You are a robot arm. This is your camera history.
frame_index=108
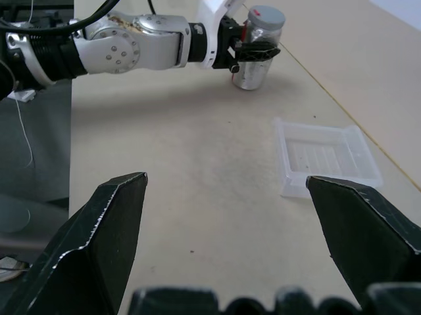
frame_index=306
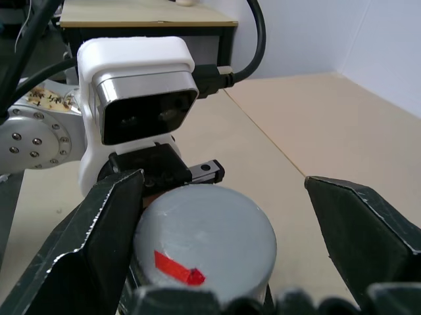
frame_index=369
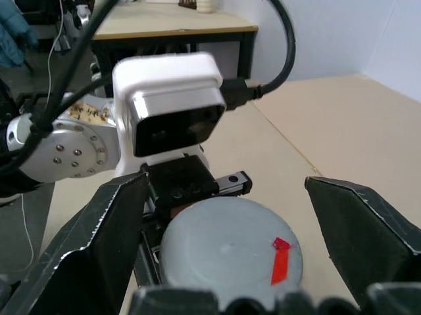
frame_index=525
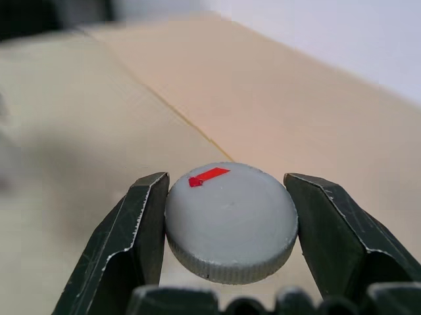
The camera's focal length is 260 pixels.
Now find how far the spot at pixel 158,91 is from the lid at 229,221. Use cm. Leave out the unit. 41.4
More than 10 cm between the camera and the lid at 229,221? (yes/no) no
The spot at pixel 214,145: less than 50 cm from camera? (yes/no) yes
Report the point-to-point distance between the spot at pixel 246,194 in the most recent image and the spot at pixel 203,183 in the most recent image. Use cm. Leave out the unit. 1.5
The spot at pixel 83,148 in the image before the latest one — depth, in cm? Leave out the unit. 19.2
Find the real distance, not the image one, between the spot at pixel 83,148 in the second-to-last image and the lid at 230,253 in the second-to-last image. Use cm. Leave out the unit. 14.9
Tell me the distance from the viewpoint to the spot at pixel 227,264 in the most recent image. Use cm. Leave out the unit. 7.1
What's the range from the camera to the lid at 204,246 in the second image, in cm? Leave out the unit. 7.9
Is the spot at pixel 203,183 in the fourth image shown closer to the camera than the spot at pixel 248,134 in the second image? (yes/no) yes
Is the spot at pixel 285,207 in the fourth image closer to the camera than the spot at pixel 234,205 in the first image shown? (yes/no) yes
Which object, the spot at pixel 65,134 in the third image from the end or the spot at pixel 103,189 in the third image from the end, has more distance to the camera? spot at pixel 65,134 in the third image from the end
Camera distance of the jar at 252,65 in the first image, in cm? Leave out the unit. 36.4
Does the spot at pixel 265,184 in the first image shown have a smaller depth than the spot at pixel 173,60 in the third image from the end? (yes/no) no
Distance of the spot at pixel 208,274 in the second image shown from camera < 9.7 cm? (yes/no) yes
